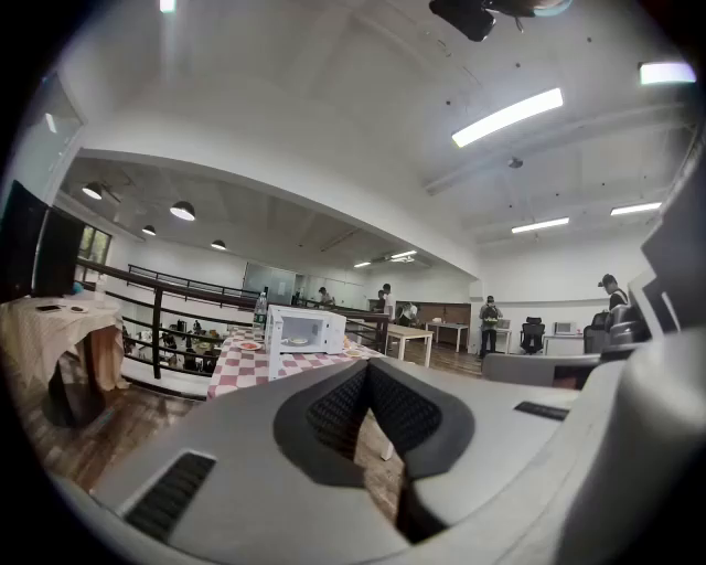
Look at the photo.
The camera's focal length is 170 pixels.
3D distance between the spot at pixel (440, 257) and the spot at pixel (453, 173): 1.51 m
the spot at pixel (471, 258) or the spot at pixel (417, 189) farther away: the spot at pixel (471, 258)
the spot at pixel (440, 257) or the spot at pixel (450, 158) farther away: the spot at pixel (440, 257)
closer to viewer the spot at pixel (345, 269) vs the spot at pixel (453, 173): the spot at pixel (453, 173)
